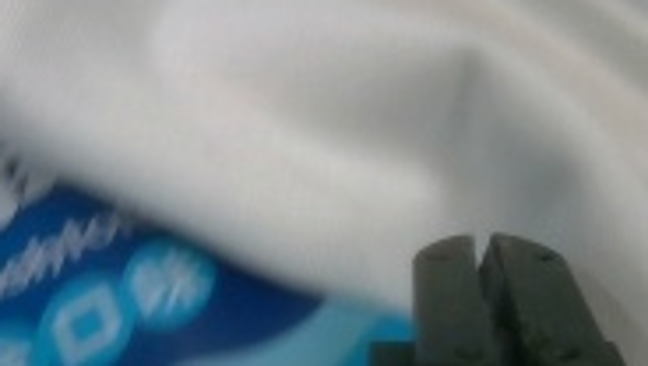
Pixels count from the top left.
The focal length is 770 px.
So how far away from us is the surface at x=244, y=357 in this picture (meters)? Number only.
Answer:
0.135
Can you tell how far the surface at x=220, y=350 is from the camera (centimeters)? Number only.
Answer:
13.5
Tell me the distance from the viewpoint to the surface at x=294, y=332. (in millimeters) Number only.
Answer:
126
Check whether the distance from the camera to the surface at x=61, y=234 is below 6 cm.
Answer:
no
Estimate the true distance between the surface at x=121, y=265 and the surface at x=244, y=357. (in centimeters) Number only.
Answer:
2.9
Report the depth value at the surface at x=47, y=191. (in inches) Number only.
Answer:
6.0
